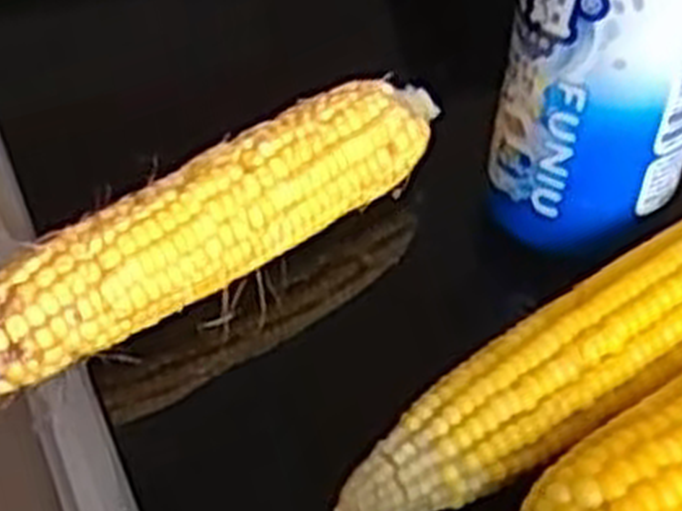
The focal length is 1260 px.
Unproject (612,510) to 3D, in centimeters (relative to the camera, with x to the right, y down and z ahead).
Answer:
(6.9, 6.5, 32.8)

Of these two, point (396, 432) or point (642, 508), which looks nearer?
point (642, 508)

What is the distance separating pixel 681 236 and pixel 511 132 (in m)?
0.072

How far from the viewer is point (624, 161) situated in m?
0.431

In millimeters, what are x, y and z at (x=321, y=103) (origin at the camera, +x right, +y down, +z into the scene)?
(-7, -54, 454)

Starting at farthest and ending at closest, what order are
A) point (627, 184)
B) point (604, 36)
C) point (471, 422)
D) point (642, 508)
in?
point (627, 184) → point (604, 36) → point (471, 422) → point (642, 508)

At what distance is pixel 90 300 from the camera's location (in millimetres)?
391

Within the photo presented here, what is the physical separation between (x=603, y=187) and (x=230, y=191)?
126mm

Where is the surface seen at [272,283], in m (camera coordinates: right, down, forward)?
(-0.025, 0.010, 0.450)

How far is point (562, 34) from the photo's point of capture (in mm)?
407

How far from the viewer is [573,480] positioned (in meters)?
0.335

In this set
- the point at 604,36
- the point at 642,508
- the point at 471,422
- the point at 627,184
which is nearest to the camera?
the point at 642,508

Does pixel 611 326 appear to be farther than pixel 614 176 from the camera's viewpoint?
No

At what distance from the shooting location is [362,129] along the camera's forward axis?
0.449 meters

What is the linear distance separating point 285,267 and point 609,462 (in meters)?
0.155

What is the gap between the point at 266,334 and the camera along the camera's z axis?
46.1cm

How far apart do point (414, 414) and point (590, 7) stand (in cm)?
13.6

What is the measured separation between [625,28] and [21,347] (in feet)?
0.686

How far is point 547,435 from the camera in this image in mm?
367

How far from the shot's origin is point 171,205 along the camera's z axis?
412 millimetres

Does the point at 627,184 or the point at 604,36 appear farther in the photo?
the point at 627,184

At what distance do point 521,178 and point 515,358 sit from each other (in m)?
0.093

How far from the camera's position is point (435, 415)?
364 mm
